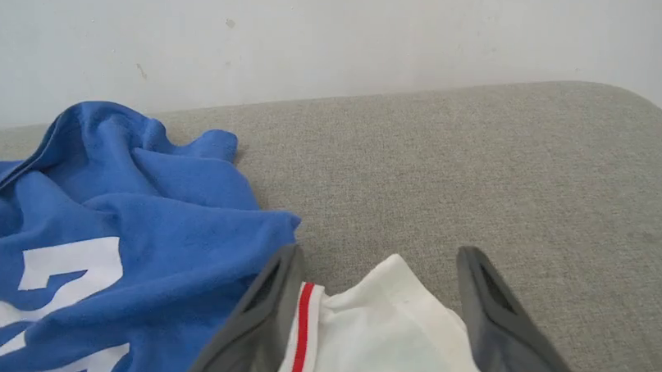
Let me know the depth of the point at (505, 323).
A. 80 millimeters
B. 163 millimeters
A
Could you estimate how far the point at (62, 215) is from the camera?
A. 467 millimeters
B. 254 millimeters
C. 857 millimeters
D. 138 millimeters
B
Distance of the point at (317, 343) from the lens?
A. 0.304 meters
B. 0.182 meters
B
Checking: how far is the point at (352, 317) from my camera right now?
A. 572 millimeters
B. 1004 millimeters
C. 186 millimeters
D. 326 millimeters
C
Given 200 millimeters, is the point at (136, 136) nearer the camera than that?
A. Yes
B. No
B
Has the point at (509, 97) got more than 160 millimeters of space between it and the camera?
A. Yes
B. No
A
